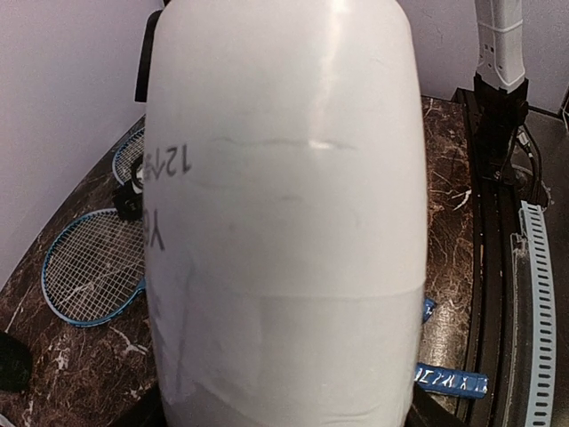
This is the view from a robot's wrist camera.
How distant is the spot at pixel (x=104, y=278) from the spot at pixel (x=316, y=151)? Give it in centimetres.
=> 43.4 cm
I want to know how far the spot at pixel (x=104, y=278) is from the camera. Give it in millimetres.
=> 383 mm
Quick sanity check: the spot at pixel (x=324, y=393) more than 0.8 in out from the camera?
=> yes
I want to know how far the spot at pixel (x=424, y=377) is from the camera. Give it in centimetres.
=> 8.4 cm
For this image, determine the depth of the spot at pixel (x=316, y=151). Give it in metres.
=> 0.045 m
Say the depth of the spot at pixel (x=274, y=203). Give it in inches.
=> 1.8 in
